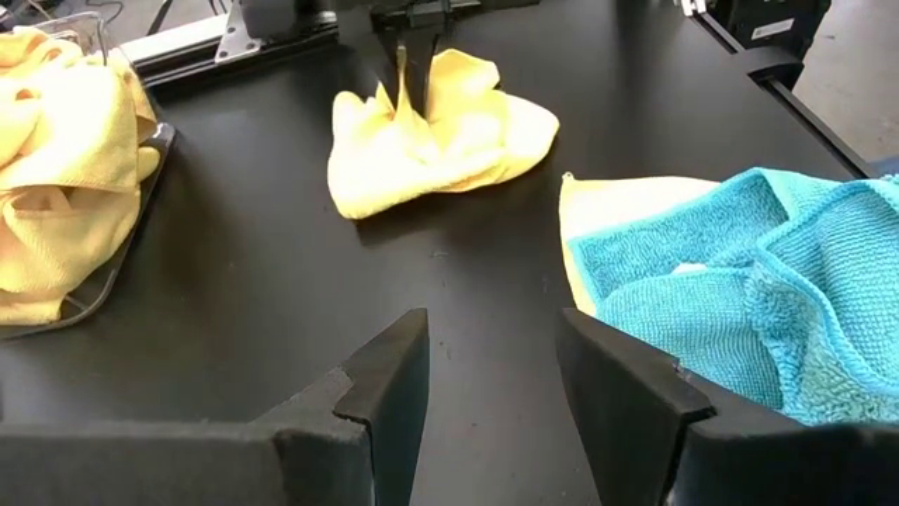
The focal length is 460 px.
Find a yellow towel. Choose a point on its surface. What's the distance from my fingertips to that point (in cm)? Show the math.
Where the fingertips would meet: pixel (495, 337), depth ≈ 11.0 cm
Yellow towel: pixel (436, 134), depth ≈ 31.7 cm
Ahead = object depth - fingertip depth = 31.7 - 11.0 = 20.7 cm
Right of the fingertips ≈ -2.2 cm
Down from the fingertips ≈ -10.5 cm
Distance = √(ahead² + right² + down²) = √(20.7² + (-2.2)² + (-10.5)²) = 23.3 cm
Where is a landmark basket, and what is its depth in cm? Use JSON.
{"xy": [70, 183], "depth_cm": 28.7}
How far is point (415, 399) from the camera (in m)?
0.086
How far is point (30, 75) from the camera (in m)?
0.324
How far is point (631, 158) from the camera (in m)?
0.301
